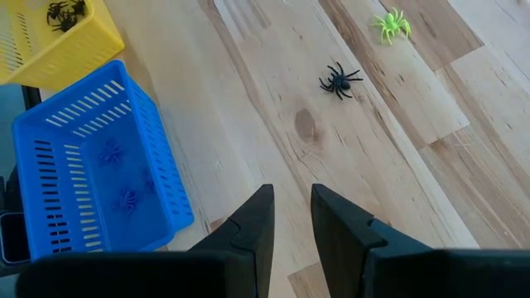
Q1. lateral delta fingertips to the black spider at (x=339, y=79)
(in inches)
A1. right: 1.9 inches

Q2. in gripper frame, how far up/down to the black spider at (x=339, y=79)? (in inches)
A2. up: 1.2 inches

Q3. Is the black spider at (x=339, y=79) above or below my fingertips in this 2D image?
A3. above

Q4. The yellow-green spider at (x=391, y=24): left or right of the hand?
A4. right

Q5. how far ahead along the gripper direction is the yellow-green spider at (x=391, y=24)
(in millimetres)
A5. 156 millimetres

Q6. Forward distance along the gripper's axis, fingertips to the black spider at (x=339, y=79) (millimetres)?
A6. 139 millimetres

